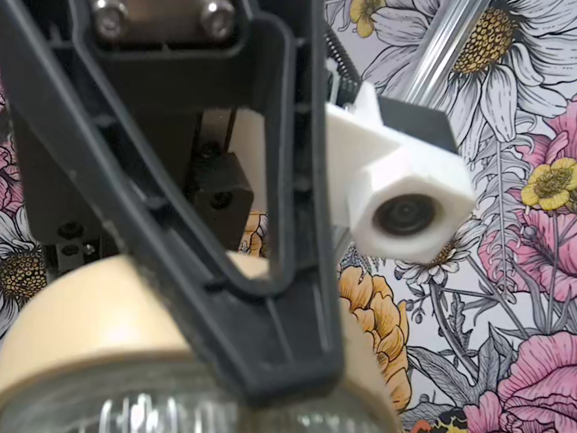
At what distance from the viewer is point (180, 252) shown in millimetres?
74

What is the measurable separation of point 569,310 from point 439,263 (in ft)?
0.516

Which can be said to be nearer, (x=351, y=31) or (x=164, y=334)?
(x=164, y=334)

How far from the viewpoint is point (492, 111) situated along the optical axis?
681 millimetres

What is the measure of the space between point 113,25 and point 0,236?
1.984 ft

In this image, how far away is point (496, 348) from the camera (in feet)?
1.862

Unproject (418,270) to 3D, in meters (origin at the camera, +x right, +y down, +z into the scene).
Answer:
(0.169, 0.073, 0.679)

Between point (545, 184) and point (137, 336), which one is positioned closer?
point (137, 336)

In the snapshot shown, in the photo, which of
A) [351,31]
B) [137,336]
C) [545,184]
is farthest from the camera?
[351,31]

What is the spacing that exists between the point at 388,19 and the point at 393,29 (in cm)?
1.6

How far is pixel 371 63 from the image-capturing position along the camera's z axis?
72.8 centimetres

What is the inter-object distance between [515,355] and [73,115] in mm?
569

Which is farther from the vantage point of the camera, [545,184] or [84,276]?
[545,184]

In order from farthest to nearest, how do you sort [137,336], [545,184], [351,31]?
[351,31] → [545,184] → [137,336]

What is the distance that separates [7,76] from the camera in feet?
0.272

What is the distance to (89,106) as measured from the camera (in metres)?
0.084

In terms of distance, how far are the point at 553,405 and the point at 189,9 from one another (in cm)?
53.8

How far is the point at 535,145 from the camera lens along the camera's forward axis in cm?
61.9

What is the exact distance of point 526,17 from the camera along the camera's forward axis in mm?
693

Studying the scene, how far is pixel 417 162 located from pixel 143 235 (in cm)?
10.2

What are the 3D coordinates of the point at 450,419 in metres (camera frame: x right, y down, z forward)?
(0.182, 0.224, 0.577)

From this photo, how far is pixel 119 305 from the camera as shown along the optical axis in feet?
0.236

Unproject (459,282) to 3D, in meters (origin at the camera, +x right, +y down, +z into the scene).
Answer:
(0.204, 0.080, 0.629)
